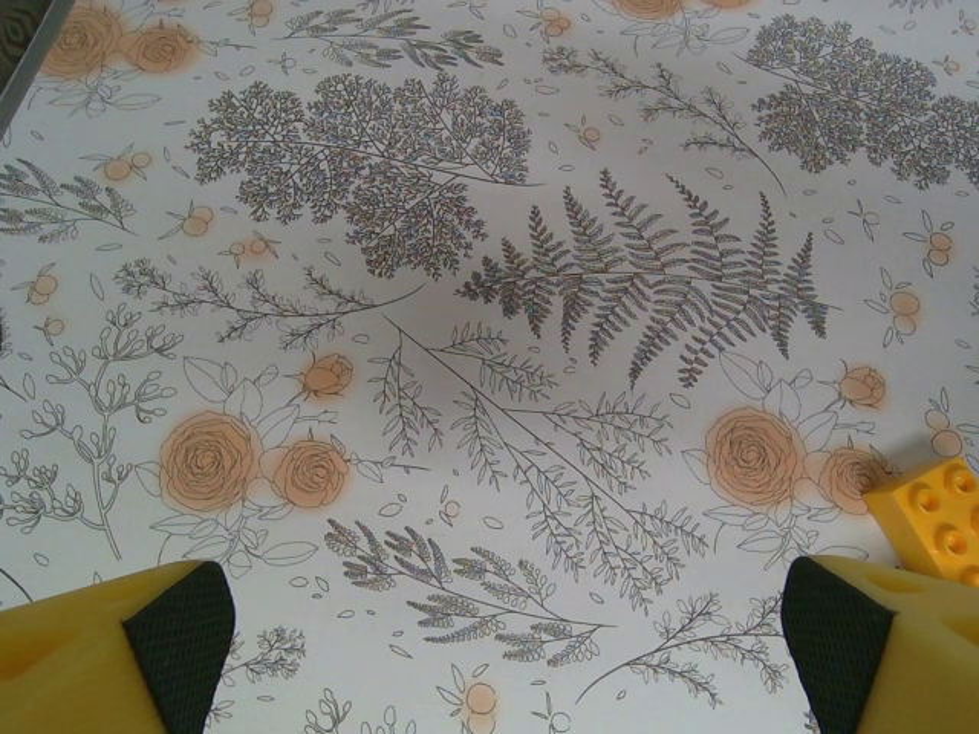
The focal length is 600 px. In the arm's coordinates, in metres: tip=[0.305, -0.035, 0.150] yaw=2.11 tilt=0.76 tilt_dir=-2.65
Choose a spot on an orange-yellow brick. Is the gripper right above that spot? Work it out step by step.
Orange-yellow brick: at (926, 513)
Going straight down, the gripper lands at: (488, 569)
Offset right in the image ≈ 0.157 m
Offset up in the image ≈ 0.017 m
Image right, in the arm's axes = (cos(yaw), sin(yaw)) = (cos(2.11), sin(2.11)) = (-0.513, 0.858)
Image up, in the arm's axes = (-sin(yaw), cos(yaw)) = (-0.858, -0.513)
Move = offset right × image right + offset up × image up = 0.157 × (-0.513, 0.858) + 0.017 × (-0.858, -0.513) = (-0.095, 0.126) m
Goal = tip + move = (0.305, -0.035) + (-0.095, 0.126) = (0.210, 0.091) m
Length of the move = √((-0.095)² + 0.126²) = 0.158 m
Lined up (within 0.02 m)? 0.158 ≥ 0.02, so no
